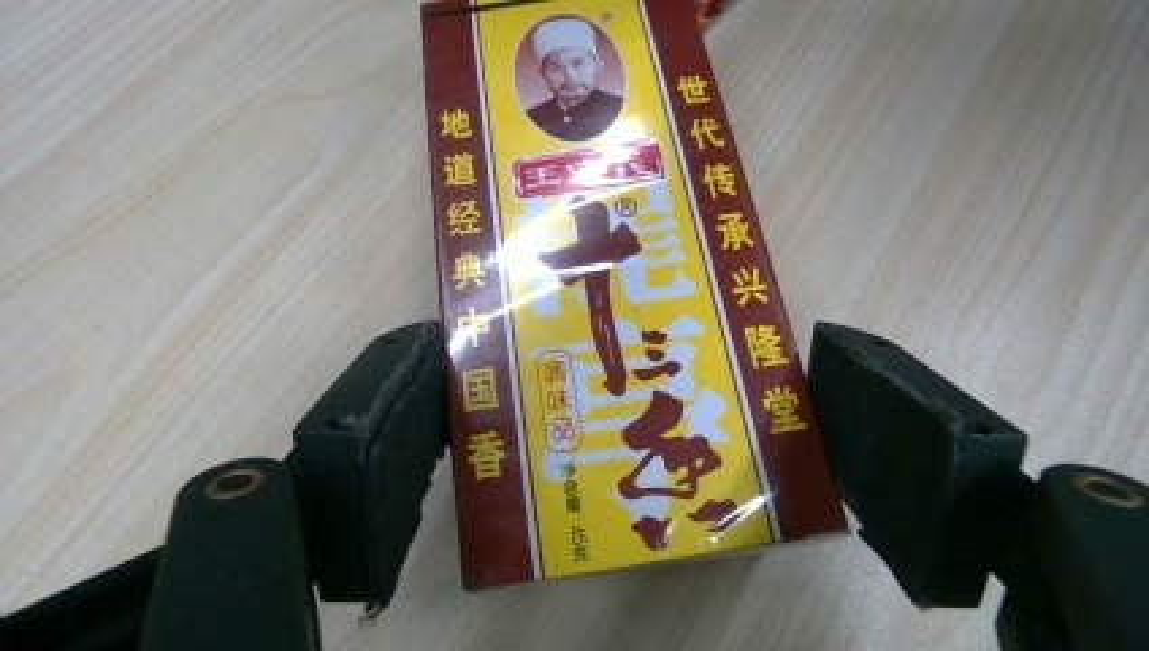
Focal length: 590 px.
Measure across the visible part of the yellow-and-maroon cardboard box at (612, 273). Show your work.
Actual size ~ 5.7 cm
Edges: (444, 297), (766, 252)
Size in pixels = sqrt((766 - 444)**2 + (297 - 252)**2) = 325 px
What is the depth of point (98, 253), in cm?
13.7
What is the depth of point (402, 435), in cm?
7.2
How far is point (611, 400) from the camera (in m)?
0.095
